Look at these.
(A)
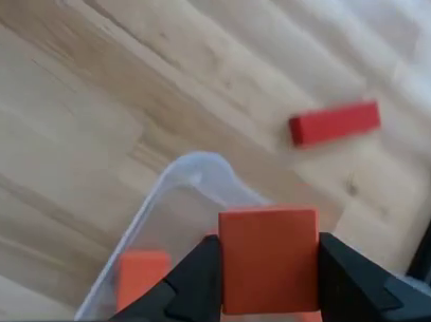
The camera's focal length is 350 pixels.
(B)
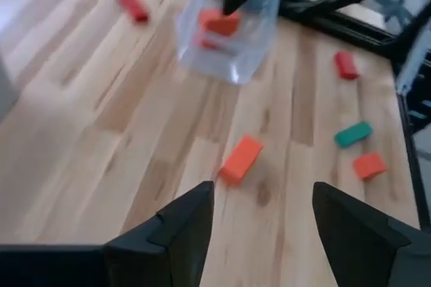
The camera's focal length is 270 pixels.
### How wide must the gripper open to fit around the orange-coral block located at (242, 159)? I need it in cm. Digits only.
3.0

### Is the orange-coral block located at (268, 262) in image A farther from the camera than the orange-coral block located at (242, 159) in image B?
no

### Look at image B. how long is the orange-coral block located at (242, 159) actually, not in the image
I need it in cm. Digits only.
6.9

